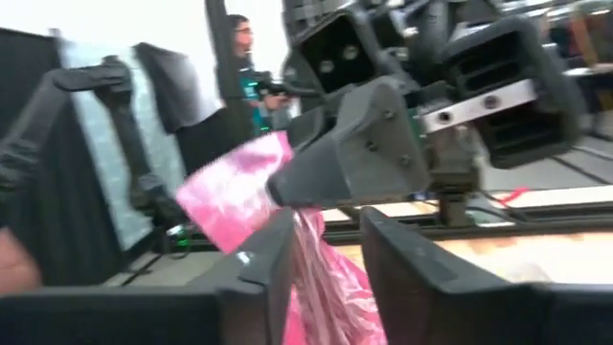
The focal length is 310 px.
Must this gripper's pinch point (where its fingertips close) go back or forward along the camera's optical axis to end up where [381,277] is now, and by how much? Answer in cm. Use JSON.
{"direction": "back", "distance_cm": 2.2}

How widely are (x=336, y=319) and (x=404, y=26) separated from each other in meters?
0.192

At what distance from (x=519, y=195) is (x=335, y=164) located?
0.690 meters

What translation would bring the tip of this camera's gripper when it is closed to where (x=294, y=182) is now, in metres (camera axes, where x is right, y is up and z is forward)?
(-0.014, 0.013, 0.017)

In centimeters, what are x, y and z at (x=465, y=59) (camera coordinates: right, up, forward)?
(7.5, 5.1, 14.5)

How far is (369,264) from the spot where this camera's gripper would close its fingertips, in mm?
19

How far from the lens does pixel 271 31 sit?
316.3 centimetres

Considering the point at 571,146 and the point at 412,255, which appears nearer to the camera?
the point at 412,255

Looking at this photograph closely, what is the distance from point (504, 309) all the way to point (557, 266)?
20.26 inches

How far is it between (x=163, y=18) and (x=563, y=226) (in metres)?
3.341

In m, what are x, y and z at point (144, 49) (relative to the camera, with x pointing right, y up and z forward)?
(-1.412, 1.058, 2.730)

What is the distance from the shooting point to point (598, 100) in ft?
11.177

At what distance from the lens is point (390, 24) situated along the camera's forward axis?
180 millimetres

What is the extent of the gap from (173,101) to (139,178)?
8.674 feet

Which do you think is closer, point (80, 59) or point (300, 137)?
point (300, 137)

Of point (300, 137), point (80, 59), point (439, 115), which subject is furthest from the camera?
point (80, 59)

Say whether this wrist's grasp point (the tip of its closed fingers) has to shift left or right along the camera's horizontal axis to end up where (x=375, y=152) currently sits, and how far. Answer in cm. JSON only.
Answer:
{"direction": "right", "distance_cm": 2.4}

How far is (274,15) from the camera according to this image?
3.146 m

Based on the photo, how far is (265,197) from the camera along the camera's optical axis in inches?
4.99

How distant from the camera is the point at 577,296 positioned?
0.114ft

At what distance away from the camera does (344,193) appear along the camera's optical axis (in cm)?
13.4

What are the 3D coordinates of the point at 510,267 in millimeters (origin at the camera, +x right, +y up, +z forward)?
(297, -142, 444)

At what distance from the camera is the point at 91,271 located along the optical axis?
217.7 centimetres

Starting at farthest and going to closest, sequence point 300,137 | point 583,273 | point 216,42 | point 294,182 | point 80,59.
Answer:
point 80,59 → point 216,42 → point 583,273 → point 300,137 → point 294,182

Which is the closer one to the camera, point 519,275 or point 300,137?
point 300,137

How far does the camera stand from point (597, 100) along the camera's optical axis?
11.186 feet

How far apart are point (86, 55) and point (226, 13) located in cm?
228.8
